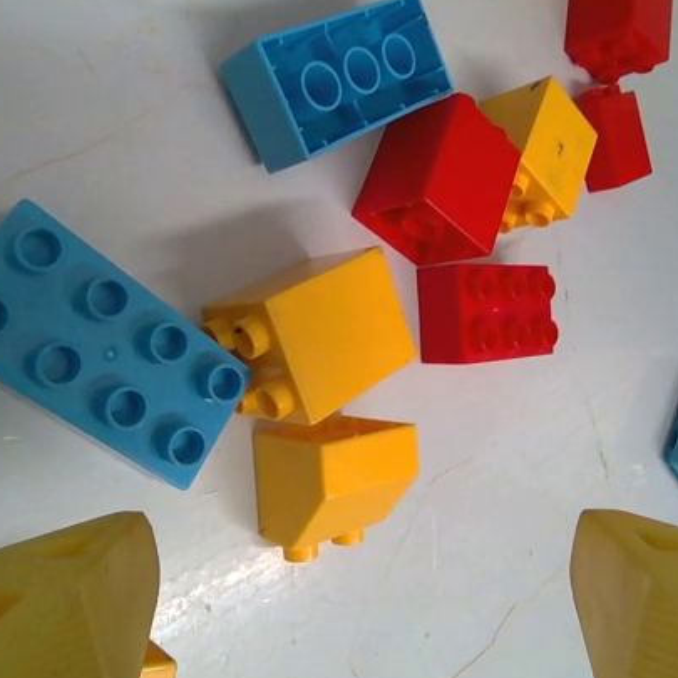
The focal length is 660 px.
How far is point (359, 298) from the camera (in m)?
0.163
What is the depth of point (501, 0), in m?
0.259
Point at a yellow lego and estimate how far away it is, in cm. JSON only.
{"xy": [320, 330], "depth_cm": 15.5}
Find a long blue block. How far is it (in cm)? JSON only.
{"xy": [37, 310], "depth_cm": 12.7}
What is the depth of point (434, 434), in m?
0.221
